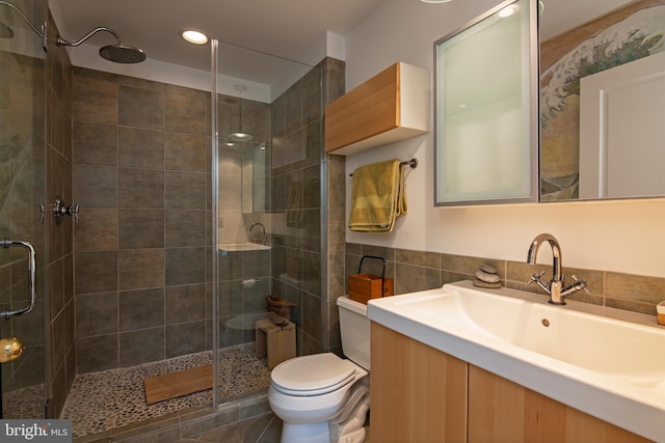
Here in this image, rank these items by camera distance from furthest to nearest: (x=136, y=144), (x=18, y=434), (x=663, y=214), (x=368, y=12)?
(x=136, y=144)
(x=368, y=12)
(x=18, y=434)
(x=663, y=214)

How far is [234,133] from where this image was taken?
2.04m

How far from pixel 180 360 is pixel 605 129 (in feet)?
10.1

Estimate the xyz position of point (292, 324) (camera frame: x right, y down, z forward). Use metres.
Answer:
(-0.29, 0.75, 2.28)

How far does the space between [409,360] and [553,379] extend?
1.33 feet

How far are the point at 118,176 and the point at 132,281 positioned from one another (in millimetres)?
849

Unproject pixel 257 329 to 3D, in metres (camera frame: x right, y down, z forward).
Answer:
(-0.52, 0.75, 2.17)

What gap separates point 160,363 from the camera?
8.49 feet

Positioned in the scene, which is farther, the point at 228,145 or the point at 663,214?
the point at 228,145

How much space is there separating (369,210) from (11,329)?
158 centimetres

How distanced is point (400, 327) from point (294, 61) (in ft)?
6.67

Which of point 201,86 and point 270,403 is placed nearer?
point 270,403

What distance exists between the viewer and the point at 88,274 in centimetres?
239

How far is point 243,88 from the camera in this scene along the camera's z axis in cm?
208

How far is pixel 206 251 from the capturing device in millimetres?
2811

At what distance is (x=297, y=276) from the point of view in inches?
90.0

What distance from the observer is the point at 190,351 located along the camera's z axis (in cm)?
274

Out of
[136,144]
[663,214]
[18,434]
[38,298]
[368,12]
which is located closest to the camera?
[663,214]

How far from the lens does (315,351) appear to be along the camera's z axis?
2.20 meters

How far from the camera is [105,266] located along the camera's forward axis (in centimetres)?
244

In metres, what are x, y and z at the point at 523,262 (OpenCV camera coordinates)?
(0.72, 0.16, 1.18)

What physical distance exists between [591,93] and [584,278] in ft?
1.89
